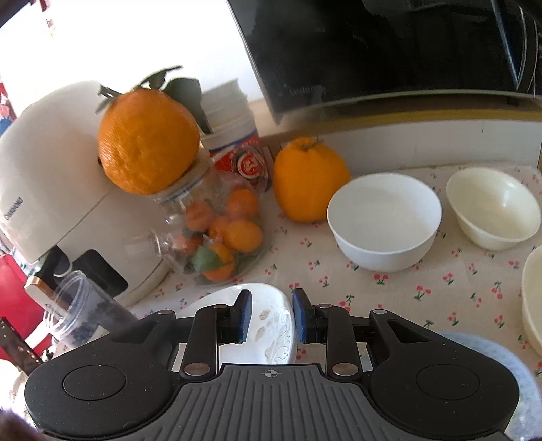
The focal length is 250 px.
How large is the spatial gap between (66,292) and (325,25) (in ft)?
1.280

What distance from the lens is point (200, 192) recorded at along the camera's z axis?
0.237 m

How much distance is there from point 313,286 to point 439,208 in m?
0.140

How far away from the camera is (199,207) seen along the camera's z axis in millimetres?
244

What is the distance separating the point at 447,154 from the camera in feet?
0.959

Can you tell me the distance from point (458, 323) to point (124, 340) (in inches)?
8.77

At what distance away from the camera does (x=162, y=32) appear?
0.386m

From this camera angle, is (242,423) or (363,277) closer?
(242,423)

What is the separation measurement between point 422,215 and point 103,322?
0.317 m

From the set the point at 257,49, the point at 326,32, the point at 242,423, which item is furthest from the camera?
the point at 257,49

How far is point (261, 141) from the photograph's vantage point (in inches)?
12.96

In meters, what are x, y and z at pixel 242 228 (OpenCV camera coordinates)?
(-0.032, -0.006, 0.267)

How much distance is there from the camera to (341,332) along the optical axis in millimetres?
75

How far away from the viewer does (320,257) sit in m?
0.261

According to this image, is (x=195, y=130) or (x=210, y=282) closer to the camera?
(x=195, y=130)

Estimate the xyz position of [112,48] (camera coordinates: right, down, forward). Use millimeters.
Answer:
(-408, -476, 416)

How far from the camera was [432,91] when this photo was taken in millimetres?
213

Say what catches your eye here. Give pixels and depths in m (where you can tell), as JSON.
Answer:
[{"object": "black microwave", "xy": [390, 48], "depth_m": 0.195}, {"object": "blue patterned plate", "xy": [522, 373]}, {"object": "big orange", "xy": [149, 139], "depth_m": 0.167}, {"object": "cream bowl", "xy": [493, 209]}, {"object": "white bowl", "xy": [384, 221], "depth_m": 0.255}]
